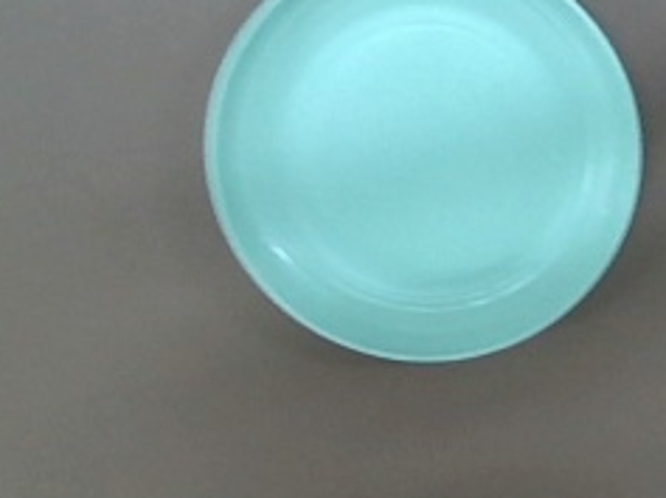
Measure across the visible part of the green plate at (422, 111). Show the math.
Physical size ≈ 19.7 cm
Edge pixels: (231, 246), (613, 54)
Apparent size = √((613 − 231)² + (246 − 54)²) = 428 px
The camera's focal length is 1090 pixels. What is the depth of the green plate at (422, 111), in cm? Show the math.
Depth = focal length × physical size ÷ apparent size = 1090 × 19.7 ÷ 428 = 50.2 cm
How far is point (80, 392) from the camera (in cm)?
55.3
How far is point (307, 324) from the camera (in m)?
0.52
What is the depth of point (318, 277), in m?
0.53
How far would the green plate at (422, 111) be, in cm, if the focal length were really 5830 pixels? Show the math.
Depth = focal length × physical size ÷ apparent size = 5830 × 19.7 ÷ 428 = 268.3 cm
